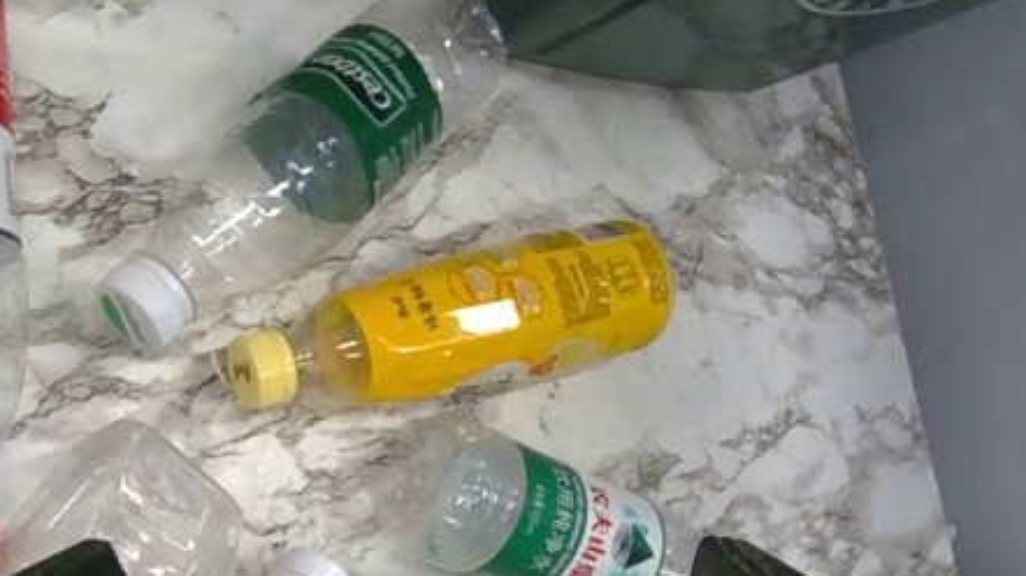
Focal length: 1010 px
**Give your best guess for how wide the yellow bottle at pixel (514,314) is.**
I'd put it at 2.2 in.

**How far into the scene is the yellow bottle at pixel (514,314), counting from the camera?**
I'd say 17.3 in.

